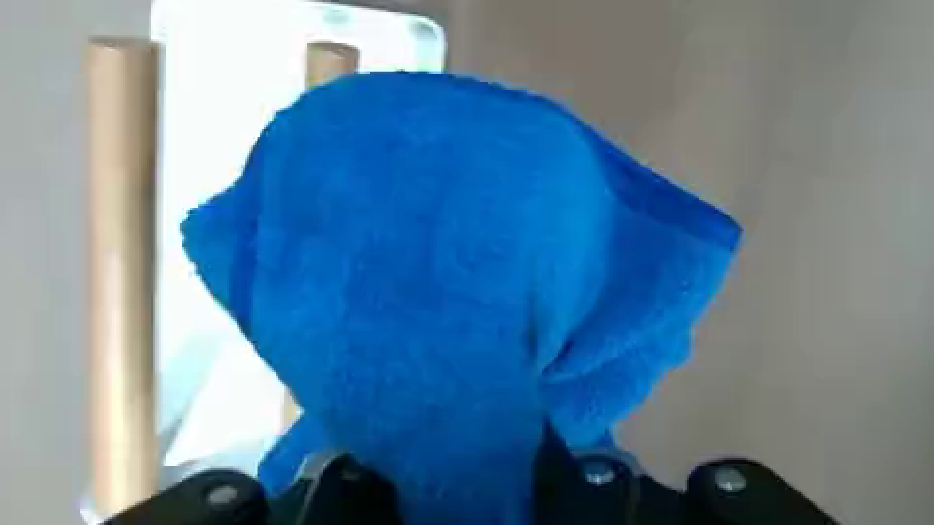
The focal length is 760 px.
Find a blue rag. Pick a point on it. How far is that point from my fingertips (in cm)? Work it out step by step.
Where the fingertips would meet: pixel (474, 410), depth ~ 15.6 cm
Blue rag: pixel (457, 271), depth ~ 12.4 cm
Forward = object depth - fingertip depth = 12.4 - 15.6 = -3.2 cm
Right of the fingertips ~ -0.1 cm
Down from the fingertips ~ -3.3 cm
Total distance = sqrt(forward**2 + right**2 + down**2) = sqrt((-3.2)**2 + (-0.1)**2 + (-3.3)**2) = 4.6 cm
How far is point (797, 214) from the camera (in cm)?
31.9
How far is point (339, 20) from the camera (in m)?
0.282
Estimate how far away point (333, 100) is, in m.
0.138
